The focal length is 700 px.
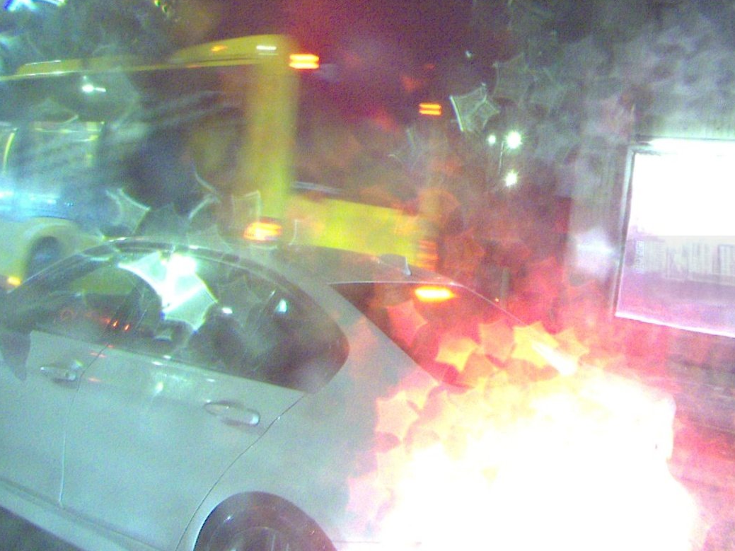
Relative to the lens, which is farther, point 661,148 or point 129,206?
point 661,148

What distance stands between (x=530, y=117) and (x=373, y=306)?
117 ft

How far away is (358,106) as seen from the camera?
6.10 metres

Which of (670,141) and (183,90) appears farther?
(670,141)

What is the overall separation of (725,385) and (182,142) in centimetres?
732

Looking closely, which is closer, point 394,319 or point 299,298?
point 299,298

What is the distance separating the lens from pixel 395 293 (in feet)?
9.27

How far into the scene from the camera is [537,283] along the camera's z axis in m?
13.2

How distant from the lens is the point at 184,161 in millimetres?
6581

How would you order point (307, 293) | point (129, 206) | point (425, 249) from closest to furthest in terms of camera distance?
point (307, 293), point (425, 249), point (129, 206)

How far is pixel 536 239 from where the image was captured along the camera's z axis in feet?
49.5

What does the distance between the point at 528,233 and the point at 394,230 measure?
30.9ft

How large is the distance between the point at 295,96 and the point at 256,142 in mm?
606

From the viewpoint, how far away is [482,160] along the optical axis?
37.4 m

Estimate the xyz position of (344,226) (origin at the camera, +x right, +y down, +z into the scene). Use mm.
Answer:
(-203, -416, 6176)

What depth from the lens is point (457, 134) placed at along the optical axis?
739cm

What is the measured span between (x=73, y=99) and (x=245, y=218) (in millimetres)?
3051

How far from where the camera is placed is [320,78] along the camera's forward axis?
5.77 metres

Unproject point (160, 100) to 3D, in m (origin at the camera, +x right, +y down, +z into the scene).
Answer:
(-1.96, -1.61, 6.72)

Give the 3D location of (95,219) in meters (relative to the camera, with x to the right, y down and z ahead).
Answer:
(-2.89, -0.58, 7.66)

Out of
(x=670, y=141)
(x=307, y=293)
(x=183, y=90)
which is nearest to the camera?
(x=307, y=293)

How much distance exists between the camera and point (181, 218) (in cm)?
649

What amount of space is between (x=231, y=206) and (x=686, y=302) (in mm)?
7146
